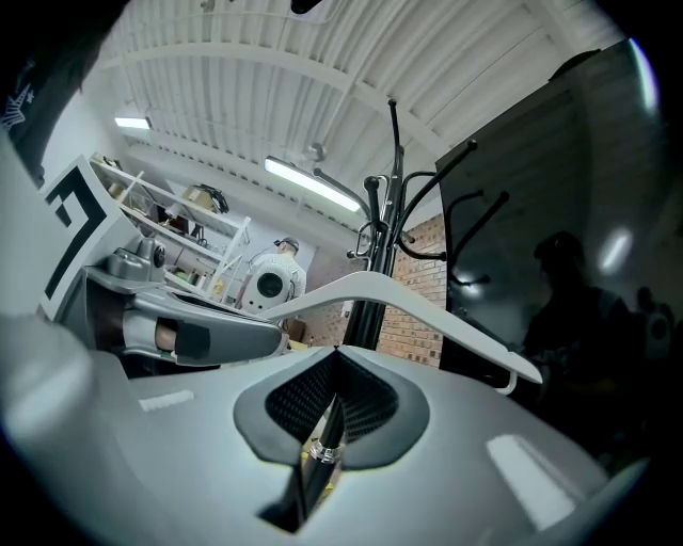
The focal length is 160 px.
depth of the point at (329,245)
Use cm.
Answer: Depth: 269.9 centimeters.
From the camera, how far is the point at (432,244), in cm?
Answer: About 125.3 centimeters.
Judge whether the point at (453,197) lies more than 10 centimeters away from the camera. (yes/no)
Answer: Yes.
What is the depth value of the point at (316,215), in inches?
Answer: It's roughly 97.9 inches from the lens.
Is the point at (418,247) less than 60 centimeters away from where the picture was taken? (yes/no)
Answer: No.
